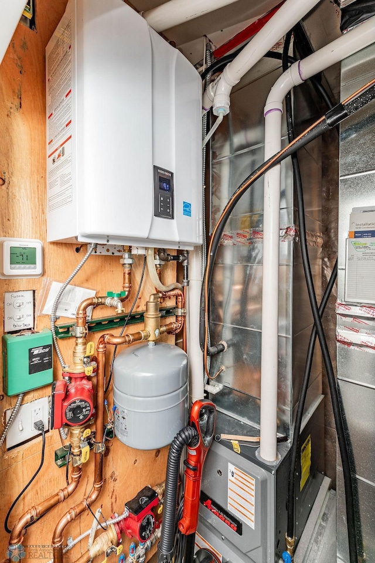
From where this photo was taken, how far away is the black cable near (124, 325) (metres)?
approx. 1.014 m

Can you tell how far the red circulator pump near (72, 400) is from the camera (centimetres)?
approx. 81.9 cm

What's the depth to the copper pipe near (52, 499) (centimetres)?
approx. 84.3 cm

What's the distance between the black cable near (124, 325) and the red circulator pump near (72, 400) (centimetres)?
approx. 28.7 cm

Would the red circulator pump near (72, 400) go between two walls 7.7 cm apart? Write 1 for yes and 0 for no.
0

